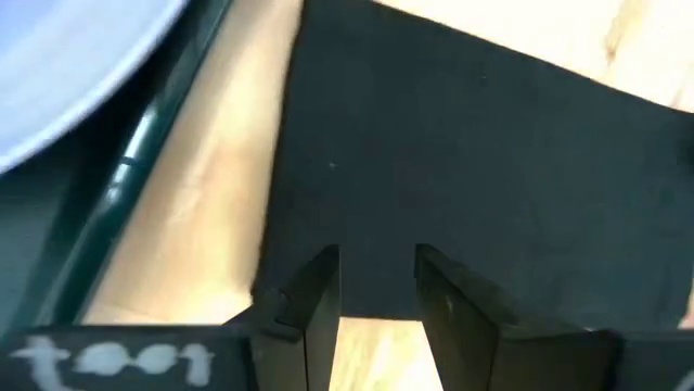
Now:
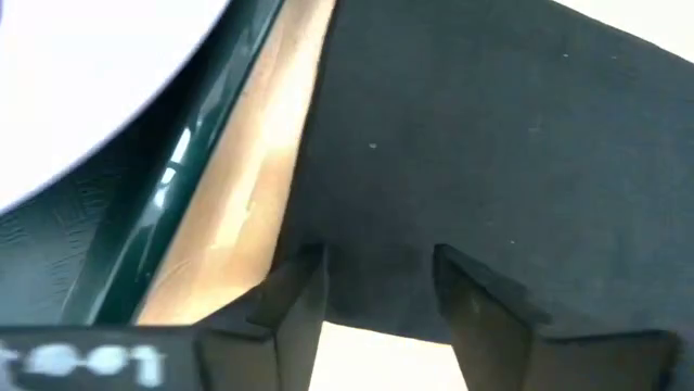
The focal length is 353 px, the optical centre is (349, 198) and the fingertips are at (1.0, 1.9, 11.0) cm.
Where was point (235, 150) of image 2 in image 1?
[188, 140]
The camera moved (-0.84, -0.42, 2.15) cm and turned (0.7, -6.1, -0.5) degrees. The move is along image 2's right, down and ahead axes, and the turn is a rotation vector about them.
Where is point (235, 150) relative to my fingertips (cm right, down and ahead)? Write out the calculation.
Match in image 1: (188, 140)
Lens distortion: small
Corrected for the turn = (188, 140) rotated by (-0.7, 6.1, 0.5) degrees = (232, 146)
Parallax in y = 146 − 150 = -4 px, too small to triangulate
Estimated depth ≈ 9.4 cm
Right of the camera = (x − centre x) × depth / focal length = (235 − 349) × 9.4 / 353 = -3.0 cm
Down from the camera = (y − centre y) × depth / focal length = (150 − 198) × 9.4 / 353 = -1.3 cm
Offset = (right, down, depth) − fingertips = (-3.0, -1.3, 9.4) − (1.0, 1.9, 11.0) = (-4.0, -3.2, -1.6) cm
Would closing now pinch that exact spot? no
